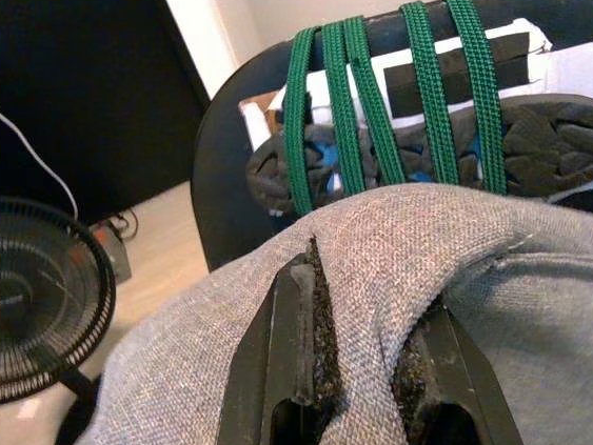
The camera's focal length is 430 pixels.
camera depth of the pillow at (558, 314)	0.100 meters
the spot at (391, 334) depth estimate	0.071 meters
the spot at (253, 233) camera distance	0.379 meters
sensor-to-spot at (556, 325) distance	0.101 meters
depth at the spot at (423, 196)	0.102 meters
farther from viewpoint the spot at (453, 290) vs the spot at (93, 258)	the spot at (93, 258)
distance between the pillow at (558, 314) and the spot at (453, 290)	0.033 meters
